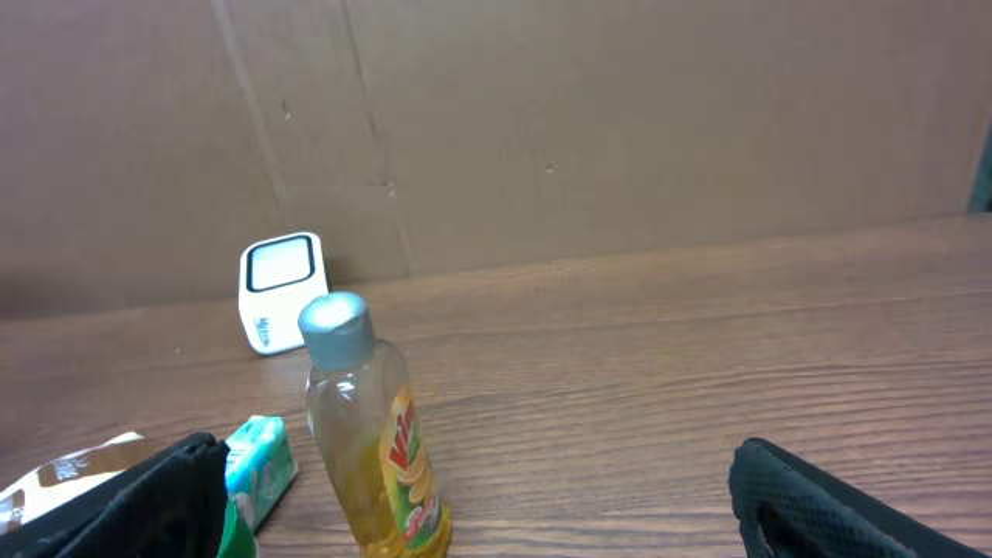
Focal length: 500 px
[request] Along the camera's axes (x right, y up, z backward), how many centimeters is the teal packet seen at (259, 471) from the gripper's fingertips in x, in y, and in z? Make each value positive if it lies on that axis's positive side of the fingertips.
[reply] -14.9, -9.0, -22.5
[request] The yellow bottle's position minus the fingertip position, in camera axes x right, y up, z backward, units of centimeters: what is it?
[reply] -5.8, -3.0, -13.5
